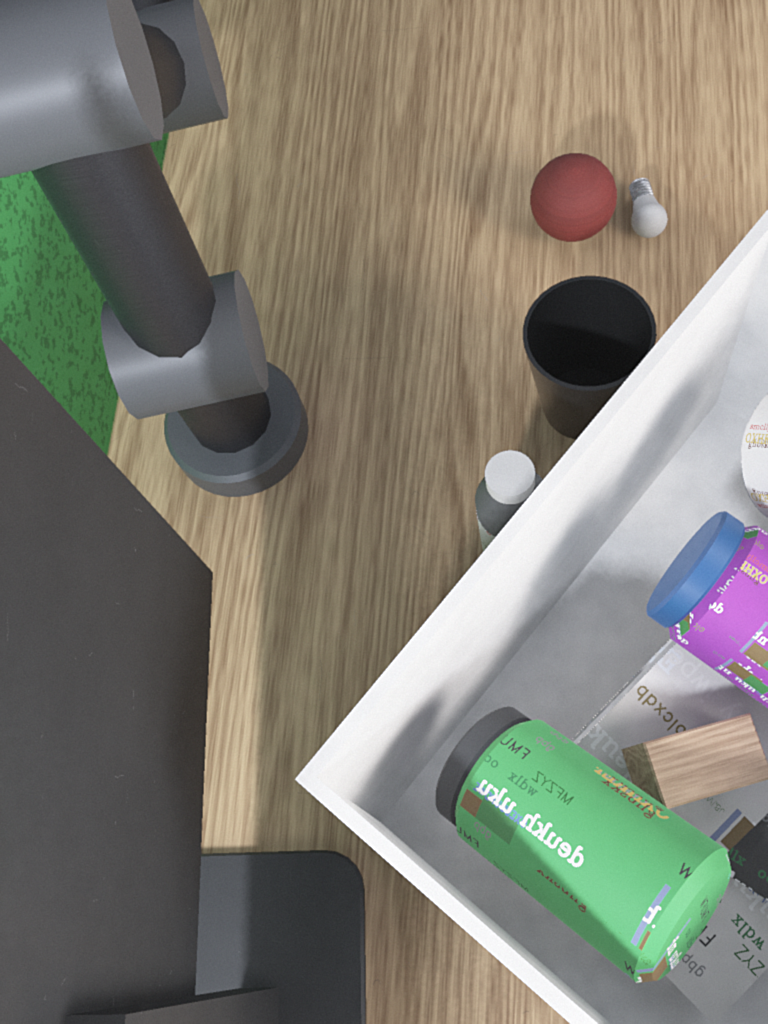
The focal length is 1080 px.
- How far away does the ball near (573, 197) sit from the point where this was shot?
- 81.0 cm.
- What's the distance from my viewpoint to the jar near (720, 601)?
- 56.5 cm.
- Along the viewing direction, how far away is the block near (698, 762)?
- 58.3 cm.
